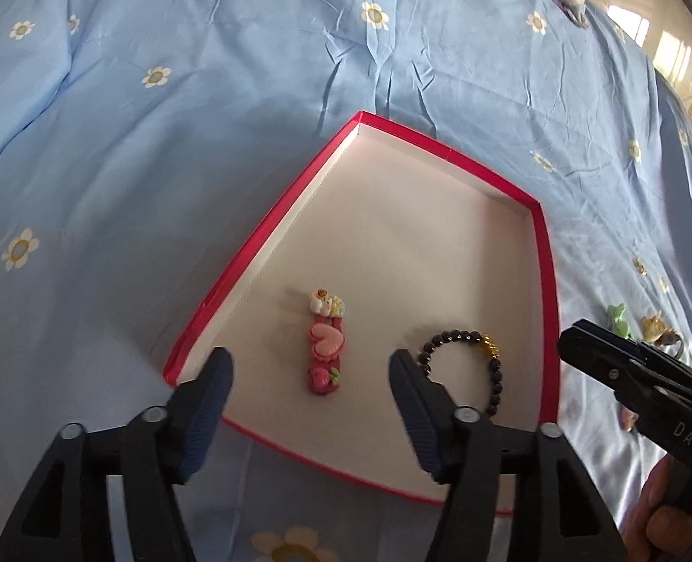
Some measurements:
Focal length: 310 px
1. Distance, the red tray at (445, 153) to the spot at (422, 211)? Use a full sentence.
A straight line from the red tray at (445, 153) to the spot at (422, 211) would be 3.2 in long.
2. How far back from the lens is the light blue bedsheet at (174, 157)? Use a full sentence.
The distance from the camera to the light blue bedsheet at (174, 157) comes out to 9.4 in.
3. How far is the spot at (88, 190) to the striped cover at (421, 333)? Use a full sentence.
I'd need a view that shows the striped cover, and this one doesn't.
